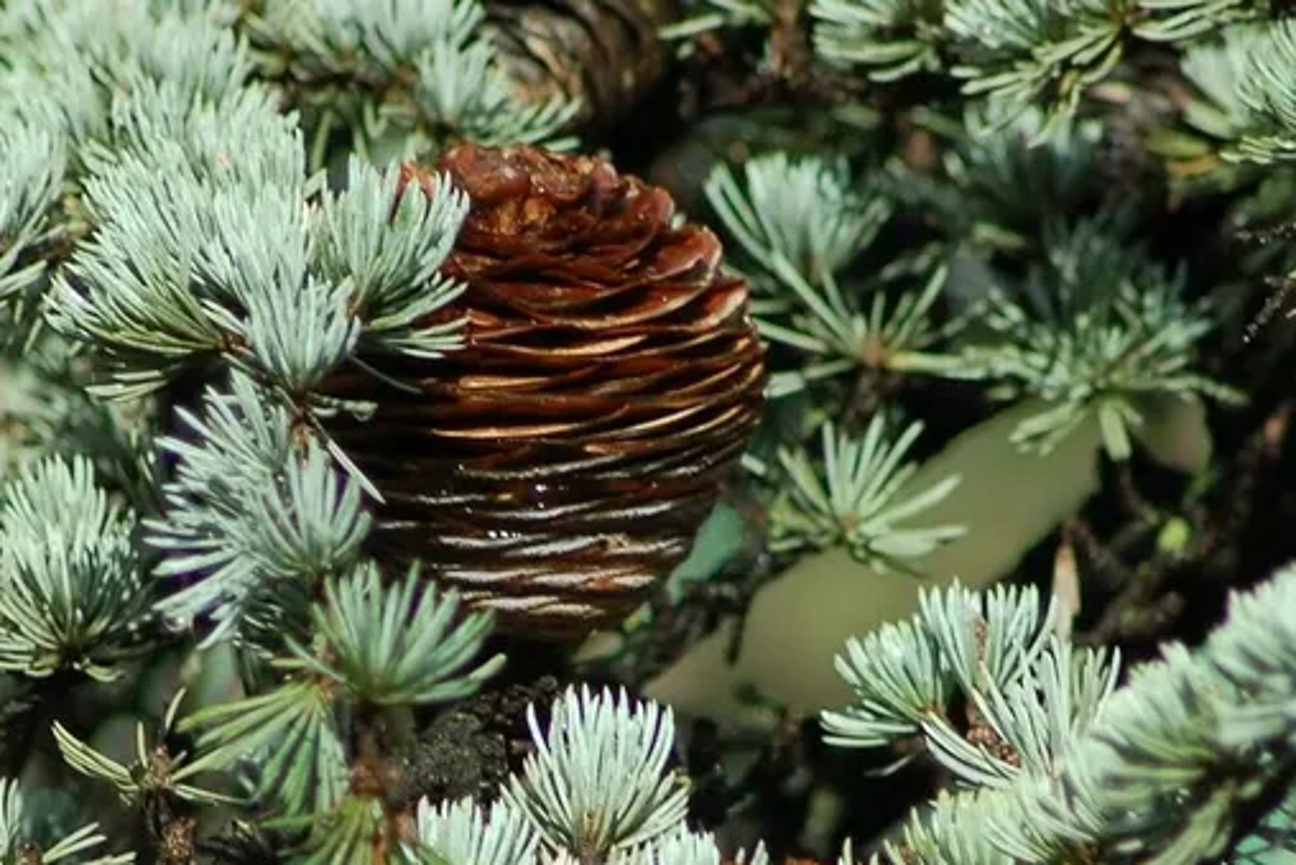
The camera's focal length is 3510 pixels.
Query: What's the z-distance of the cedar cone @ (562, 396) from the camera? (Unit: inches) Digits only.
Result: 20.3
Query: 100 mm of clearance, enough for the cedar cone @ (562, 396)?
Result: Yes
